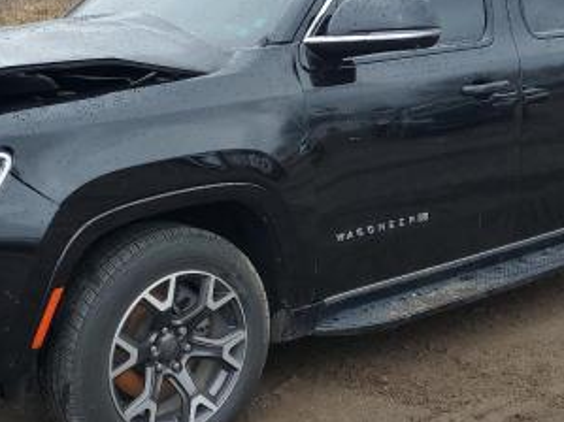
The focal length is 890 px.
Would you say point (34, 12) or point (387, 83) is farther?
point (34, 12)

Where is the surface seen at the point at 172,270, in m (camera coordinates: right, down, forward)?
(-0.38, 0.21, 3.08)

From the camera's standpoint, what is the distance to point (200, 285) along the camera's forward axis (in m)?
3.20

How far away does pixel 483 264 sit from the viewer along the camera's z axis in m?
4.15

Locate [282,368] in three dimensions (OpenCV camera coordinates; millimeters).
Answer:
(-2, 711, 4020)

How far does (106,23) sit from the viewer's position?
3.75 metres

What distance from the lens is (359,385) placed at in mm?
3833

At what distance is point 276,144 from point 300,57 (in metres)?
0.37

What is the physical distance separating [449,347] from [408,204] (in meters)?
0.87

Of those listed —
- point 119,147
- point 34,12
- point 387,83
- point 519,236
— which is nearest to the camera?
point 119,147

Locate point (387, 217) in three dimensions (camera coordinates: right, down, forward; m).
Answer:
(0.43, 0.03, 3.66)

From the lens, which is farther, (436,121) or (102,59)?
(436,121)

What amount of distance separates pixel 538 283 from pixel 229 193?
2.57m

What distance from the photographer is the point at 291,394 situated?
375cm

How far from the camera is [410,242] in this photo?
12.4 ft

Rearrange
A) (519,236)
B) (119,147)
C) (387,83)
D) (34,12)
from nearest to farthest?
(119,147) → (387,83) → (519,236) → (34,12)

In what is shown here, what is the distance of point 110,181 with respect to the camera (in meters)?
2.87

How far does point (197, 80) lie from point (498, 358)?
1.96m

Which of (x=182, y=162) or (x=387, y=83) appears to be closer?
(x=182, y=162)

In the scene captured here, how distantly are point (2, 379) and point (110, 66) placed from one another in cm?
109

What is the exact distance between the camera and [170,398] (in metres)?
3.26

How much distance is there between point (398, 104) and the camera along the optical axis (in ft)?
11.9

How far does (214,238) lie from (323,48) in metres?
0.83
